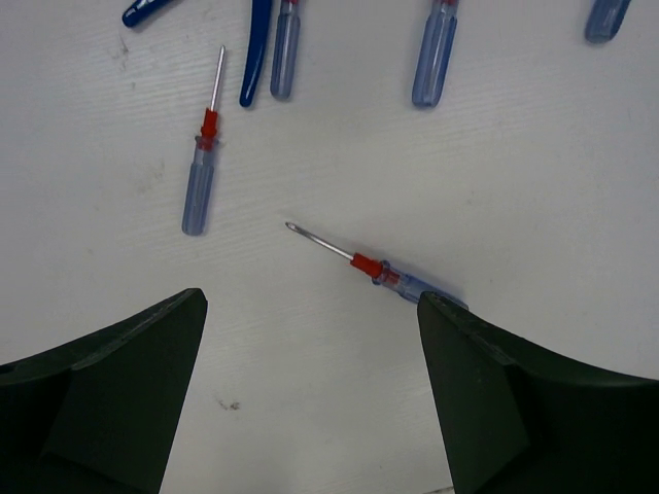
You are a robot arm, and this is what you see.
**Question:** Which vertical edge of the frame is the closest one to the small screwdriver at (202, 169), right or left? Answer in JSON.
**Answer:** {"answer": "left"}

**Question:** To find the small screwdriver at (202, 169) in the image after spotting the blue-handled screwdriver at (443, 20), should I look right or left? Answer in JSON.
**Answer:** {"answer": "left"}

